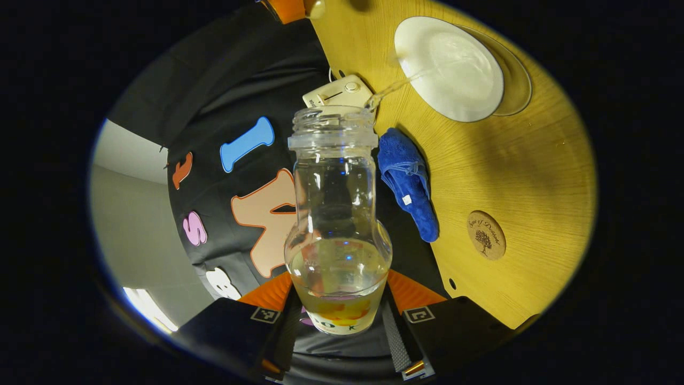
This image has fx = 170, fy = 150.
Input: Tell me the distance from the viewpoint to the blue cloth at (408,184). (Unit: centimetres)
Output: The blue cloth at (408,184) sits about 33.0 centimetres away.
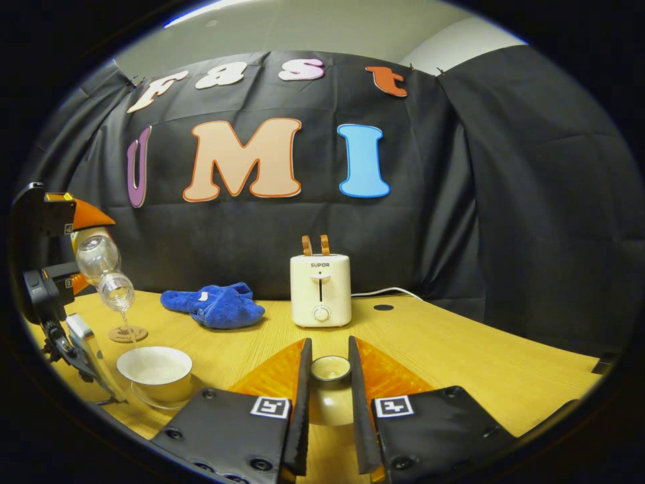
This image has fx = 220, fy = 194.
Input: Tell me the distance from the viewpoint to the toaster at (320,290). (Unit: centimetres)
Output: The toaster at (320,290) sits about 43.2 centimetres away.
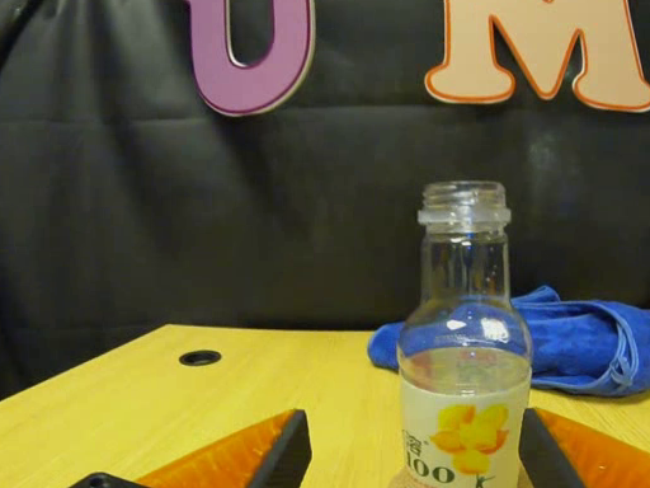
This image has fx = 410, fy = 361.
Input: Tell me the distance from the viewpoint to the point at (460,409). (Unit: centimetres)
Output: The point at (460,409) sits about 13.3 centimetres away.
